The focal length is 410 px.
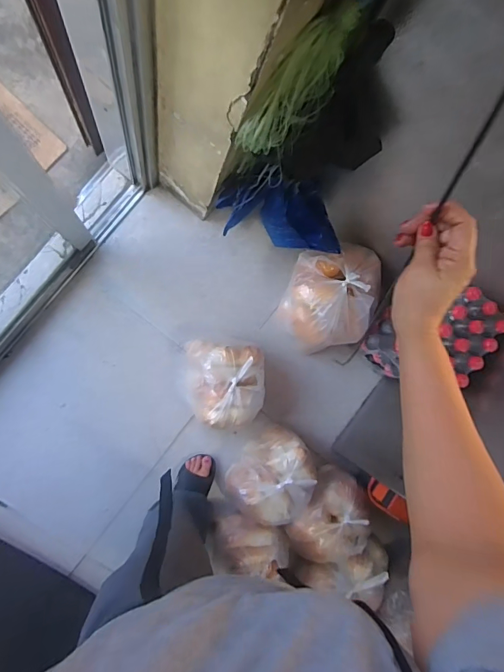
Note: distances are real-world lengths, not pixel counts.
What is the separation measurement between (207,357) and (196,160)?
17.60 inches

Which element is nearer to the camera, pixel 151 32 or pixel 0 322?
pixel 151 32

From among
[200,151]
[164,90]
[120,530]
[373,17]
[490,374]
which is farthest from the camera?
[120,530]

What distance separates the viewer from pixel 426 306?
382 mm

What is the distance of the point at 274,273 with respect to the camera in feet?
3.754

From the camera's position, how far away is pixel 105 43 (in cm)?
58.0

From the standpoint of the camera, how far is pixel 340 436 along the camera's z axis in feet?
3.883

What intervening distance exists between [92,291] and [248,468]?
0.616m

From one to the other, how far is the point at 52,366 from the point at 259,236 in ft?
2.115

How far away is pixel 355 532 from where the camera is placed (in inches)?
41.75

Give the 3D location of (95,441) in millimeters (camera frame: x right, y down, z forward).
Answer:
(-428, 288, 1128)

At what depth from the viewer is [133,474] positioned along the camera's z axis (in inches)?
44.97

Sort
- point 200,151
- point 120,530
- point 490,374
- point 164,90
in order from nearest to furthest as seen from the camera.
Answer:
point 164,90
point 200,151
point 490,374
point 120,530

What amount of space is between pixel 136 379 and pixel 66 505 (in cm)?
37.4

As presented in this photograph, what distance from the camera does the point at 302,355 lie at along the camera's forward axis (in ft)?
3.868

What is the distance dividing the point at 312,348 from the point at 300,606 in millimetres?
824

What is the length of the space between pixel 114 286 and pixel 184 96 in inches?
22.62

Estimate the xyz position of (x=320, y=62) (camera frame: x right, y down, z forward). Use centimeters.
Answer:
(9.7, -38.6, 58.0)

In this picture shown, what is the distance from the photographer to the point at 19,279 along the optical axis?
105.4 cm

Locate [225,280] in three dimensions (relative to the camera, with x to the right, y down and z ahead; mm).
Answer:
(-73, -152, 1134)

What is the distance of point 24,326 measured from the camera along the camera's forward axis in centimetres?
101.9

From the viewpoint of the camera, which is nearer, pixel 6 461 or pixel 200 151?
pixel 200 151
